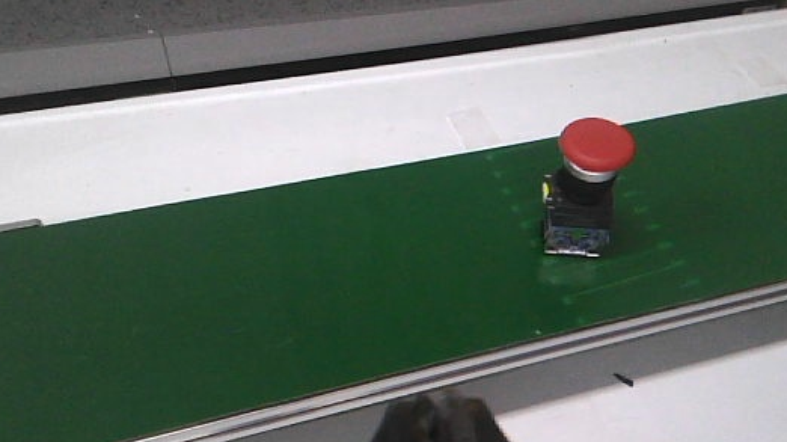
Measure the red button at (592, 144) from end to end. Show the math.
True size ≈ 3.9 cm
Edge pixels: (560, 144), (635, 144)
Size in pixels = 635 - 560 = 75 px
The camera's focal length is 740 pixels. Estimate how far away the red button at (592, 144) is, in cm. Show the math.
Distance = focal length · true size / size in pixels = 740 · 3.9 / 75 = 38.5 cm
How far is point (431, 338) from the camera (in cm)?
38.0
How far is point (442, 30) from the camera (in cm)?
63.7
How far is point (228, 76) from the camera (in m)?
0.613
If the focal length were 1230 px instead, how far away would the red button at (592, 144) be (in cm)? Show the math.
Distance = focal length · true size / size in pixels = 1230 · 3.9 / 75 = 64.0 cm
